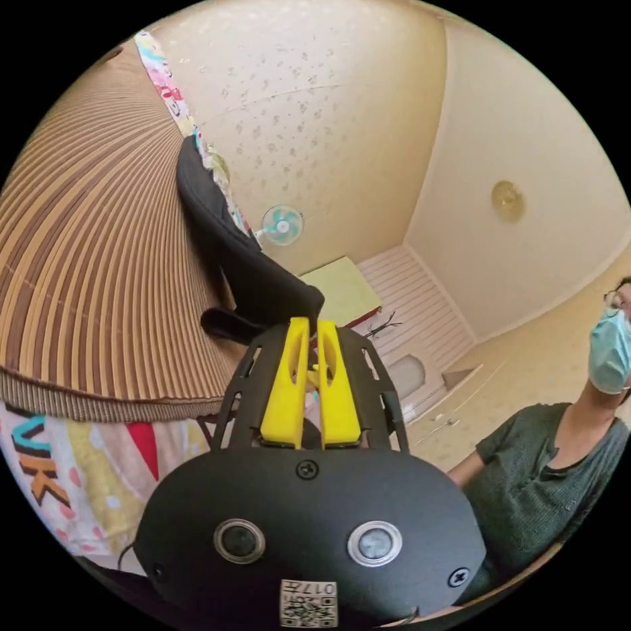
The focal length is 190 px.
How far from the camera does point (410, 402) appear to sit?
2543 millimetres

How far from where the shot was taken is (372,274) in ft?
11.078

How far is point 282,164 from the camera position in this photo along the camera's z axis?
4.817 feet

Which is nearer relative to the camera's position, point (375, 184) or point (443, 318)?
point (375, 184)

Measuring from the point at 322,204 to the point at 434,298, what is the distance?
8.475 feet

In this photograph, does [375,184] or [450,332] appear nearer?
[375,184]

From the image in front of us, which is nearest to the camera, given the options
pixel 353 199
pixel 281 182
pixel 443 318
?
pixel 281 182

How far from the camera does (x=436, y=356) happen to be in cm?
275.9

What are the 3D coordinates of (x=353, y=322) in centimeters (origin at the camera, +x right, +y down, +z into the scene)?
(56.9, 10.8, 282.9)

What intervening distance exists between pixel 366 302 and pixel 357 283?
0.363 meters

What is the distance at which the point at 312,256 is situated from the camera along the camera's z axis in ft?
9.304

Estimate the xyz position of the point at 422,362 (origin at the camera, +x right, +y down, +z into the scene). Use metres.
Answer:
(1.763, 0.756, 2.748)

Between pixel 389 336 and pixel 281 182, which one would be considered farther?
pixel 389 336

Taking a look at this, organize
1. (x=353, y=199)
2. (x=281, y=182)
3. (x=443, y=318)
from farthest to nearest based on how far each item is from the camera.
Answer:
(x=443, y=318), (x=353, y=199), (x=281, y=182)

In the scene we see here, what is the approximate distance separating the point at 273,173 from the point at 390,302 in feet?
8.652

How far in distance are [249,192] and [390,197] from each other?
6.547 ft

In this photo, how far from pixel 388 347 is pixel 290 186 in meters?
2.633

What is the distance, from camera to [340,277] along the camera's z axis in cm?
305.4

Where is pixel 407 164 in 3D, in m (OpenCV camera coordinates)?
(1.230, -2.041, 1.891)

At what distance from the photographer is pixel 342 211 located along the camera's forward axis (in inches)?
90.98

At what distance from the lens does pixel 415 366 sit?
2.736 meters

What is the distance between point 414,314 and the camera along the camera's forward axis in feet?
9.970

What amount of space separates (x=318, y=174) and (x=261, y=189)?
24.76 inches
